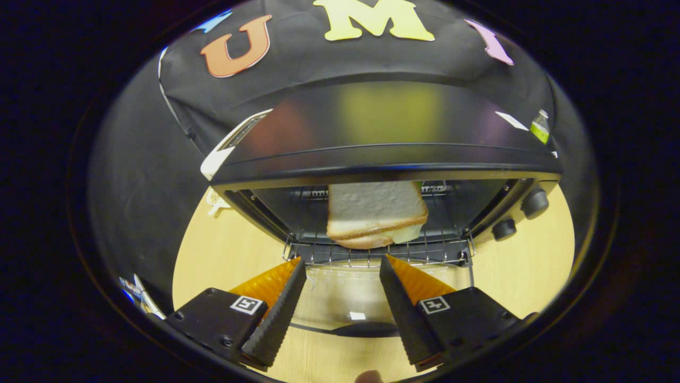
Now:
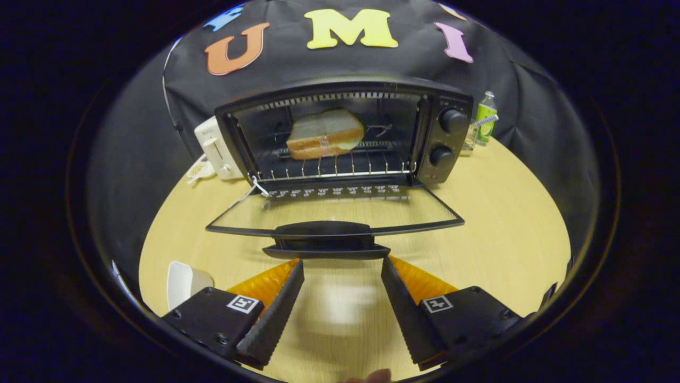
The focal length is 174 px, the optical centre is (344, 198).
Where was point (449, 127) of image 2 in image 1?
[528, 213]
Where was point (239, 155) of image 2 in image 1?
[261, 223]
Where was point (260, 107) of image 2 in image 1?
[277, 183]
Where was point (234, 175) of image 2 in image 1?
hidden
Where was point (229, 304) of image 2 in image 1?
on the gripper
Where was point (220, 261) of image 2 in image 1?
hidden
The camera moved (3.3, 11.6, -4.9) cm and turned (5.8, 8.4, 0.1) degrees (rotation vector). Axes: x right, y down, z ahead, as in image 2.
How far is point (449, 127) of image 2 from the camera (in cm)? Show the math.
In image 1: (528, 213)
Lens distortion: too large to triangulate
Depth by eye ≈ 15.3 cm
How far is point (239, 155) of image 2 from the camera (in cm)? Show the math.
In image 1: (261, 223)
Lens distortion: too large to triangulate
Depth by eye ≈ 20.1 cm
